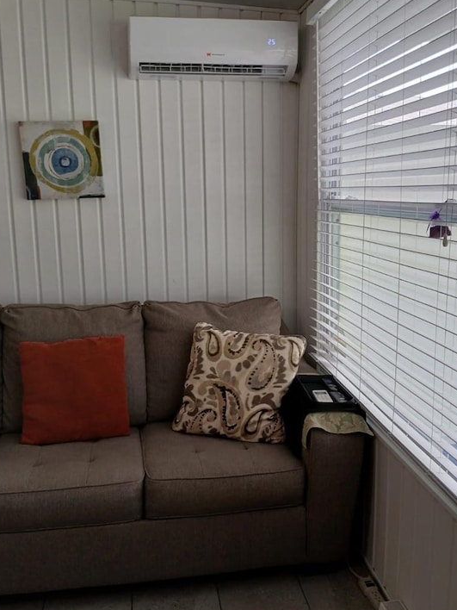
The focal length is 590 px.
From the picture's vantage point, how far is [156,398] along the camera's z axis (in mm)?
2640

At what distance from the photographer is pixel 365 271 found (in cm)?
230

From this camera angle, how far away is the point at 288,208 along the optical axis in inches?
121

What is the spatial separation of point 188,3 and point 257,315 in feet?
5.06

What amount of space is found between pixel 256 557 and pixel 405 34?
1882 mm

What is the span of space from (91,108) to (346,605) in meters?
2.37

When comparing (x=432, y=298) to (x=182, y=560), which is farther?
(x=182, y=560)

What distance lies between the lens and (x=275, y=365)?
247 centimetres

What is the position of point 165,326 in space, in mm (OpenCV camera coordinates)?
(-283, 98, 2671)

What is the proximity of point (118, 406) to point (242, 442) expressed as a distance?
532 mm

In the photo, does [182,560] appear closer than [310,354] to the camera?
Yes

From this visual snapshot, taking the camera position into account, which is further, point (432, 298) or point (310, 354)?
point (310, 354)

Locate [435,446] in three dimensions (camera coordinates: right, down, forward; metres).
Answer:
(0.62, 0.42, 1.79)

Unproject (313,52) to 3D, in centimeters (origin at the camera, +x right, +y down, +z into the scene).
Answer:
(40, -118, 271)

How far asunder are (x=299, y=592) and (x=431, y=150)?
5.32 ft

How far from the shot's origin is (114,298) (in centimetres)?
298

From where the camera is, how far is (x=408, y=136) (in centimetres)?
183

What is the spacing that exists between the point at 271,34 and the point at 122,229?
1166 mm

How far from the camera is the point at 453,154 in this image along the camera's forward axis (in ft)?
5.28

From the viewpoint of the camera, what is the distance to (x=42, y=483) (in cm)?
208

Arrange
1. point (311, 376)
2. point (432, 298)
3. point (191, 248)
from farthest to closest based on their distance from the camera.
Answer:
point (191, 248) > point (311, 376) > point (432, 298)

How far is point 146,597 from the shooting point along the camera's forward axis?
2.20m

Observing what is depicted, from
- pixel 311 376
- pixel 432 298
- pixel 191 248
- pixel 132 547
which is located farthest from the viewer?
pixel 191 248
